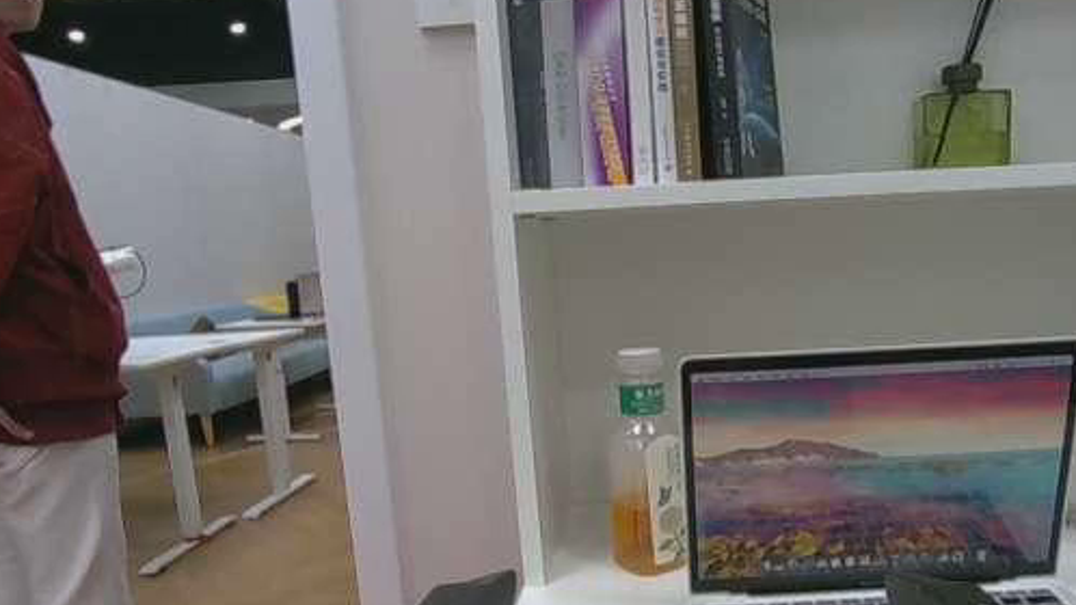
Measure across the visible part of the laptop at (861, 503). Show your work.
Actual size: about 29.6 cm
Endpoints: (688, 510), (1063, 496)
Apparent size = sqrt((1063 - 688)^2 + (510 - 496)^2) = 375 px
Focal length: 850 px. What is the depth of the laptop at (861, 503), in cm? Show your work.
Distance from the camera = focal length * actual size / apparent size = 850 * 29.6 / 375 = 67.1 cm
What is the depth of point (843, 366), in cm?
62.6
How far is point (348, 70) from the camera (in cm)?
92.0
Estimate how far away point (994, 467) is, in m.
0.658
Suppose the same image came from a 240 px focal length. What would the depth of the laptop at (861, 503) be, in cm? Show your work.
Distance from the camera = focal length * actual size / apparent size = 240 * 29.6 / 375 = 18.9 cm
